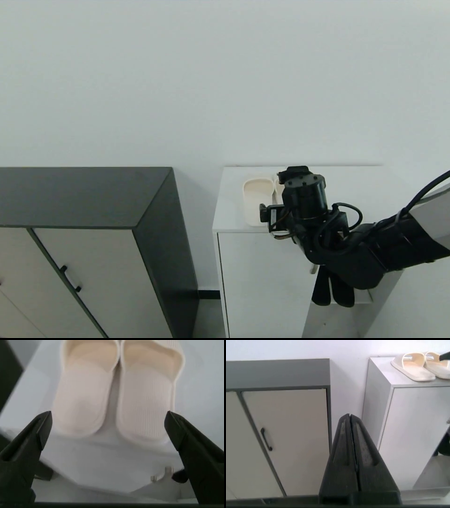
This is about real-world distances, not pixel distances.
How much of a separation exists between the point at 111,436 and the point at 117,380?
3.78 inches

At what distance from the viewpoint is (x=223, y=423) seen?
0.754ft

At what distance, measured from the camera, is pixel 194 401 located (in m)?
0.245

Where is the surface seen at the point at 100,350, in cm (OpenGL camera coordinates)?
(-1.9, 12.5, -25.9)

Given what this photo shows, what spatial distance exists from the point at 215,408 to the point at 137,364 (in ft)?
0.444

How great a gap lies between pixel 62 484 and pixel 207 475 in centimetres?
95.8

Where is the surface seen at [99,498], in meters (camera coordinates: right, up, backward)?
(-0.074, -0.425, -0.859)

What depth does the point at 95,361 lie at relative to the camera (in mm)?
252

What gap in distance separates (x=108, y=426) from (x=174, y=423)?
11.4cm

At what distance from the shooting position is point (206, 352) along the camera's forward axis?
29.1 centimetres

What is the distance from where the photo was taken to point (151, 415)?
8.16 inches

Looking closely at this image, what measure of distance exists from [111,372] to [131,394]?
0.169 feet

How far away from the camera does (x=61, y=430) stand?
0.196 m

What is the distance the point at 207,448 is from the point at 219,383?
22.4 cm

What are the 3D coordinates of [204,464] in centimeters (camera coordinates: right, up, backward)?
(4.9, -2.1, -8.5)

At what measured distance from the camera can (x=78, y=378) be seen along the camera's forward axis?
237mm

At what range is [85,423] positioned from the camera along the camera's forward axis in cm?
20.3

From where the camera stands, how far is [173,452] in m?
0.206
